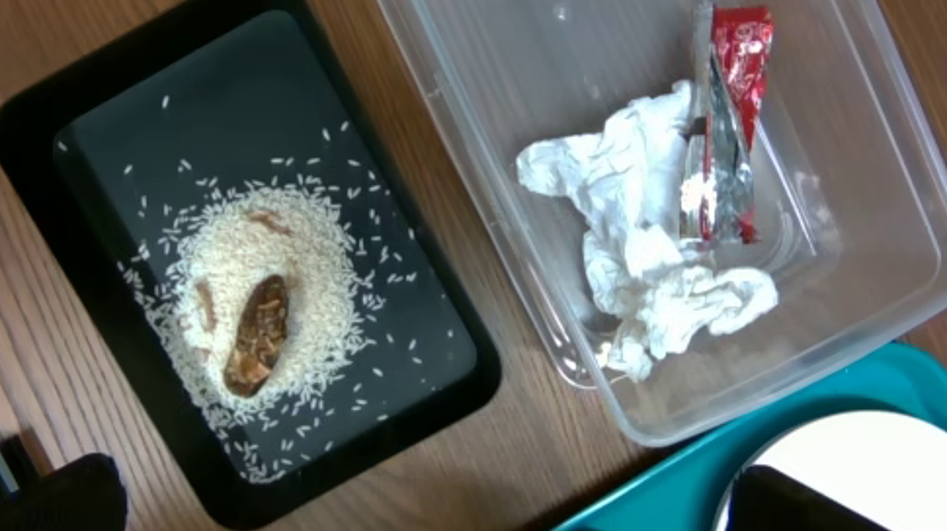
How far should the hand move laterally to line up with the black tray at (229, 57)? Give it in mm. left 117
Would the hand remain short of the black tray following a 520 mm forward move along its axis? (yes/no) No.
